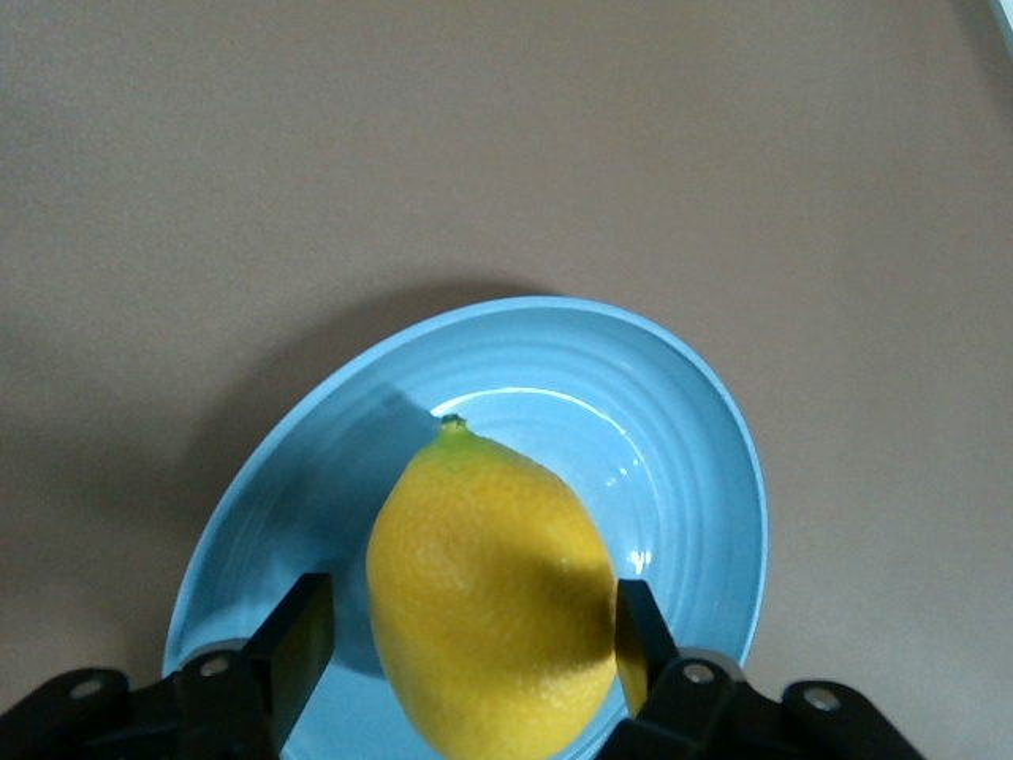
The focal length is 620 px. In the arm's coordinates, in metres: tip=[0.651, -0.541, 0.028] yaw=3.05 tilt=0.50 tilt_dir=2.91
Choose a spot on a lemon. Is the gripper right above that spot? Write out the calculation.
Lemon: pixel (491, 578)
Where the gripper would land: (473, 618)
Offset right in the image ~ -0.004 m
Offset up in the image ~ 0.022 m
Image right, in the arm's axes = (cos(yaw), sin(yaw)) = (cos(3.05), sin(3.05)) = (-0.996, 0.091)
Image up, in the arm's axes = (-sin(yaw), cos(yaw)) = (-0.091, -0.996)
Move = offset right * image right + offset up * image up = -0.004 * (-0.996, 0.091) + 0.022 * (-0.091, -0.996) = (0.002, -0.022) m
Goal = tip + move = (0.651, -0.541) + (0.002, -0.022) = (0.653, -0.563) m
Distance to move = sqrt(0.002**2 + (-0.022)**2) = 0.022 m
Lined up (within 0.02 m)? 0.022 >= 0.02, so no
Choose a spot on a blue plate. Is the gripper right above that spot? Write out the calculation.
Blue plate: pixel (578, 383)
Where the gripper would land: (473, 618)
Offset right in the image ~ 0.050 m
Offset up in the image ~ 0.057 m
Image right, in the arm's axes = (cos(yaw), sin(yaw)) = (cos(3.05), sin(3.05)) = (-0.996, 0.091)
Image up, in the arm's axes = (-sin(yaw), cos(yaw)) = (-0.091, -0.996)
Move = offset right * image right + offset up * image up = 0.050 * (-0.996, 0.091) + 0.057 * (-0.091, -0.996) = (-0.055, -0.052) m
Goal = tip + move = (0.651, -0.541) + (-0.055, -0.052) = (0.596, -0.593) m
Distance to move = sqrt((-0.055)**2 + (-0.052)**2) = 0.076 m
Lined up (within 0.02 m)? 0.076 >= 0.02, so no
